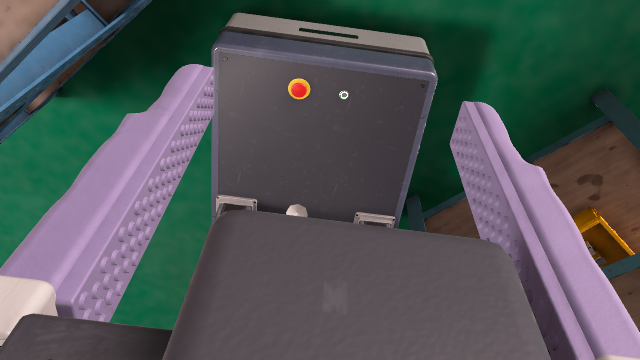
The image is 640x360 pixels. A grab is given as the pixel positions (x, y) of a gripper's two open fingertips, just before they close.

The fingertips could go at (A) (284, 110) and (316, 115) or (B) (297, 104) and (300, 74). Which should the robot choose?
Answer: B

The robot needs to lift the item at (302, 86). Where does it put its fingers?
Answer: [[282, 88], [315, 91]]

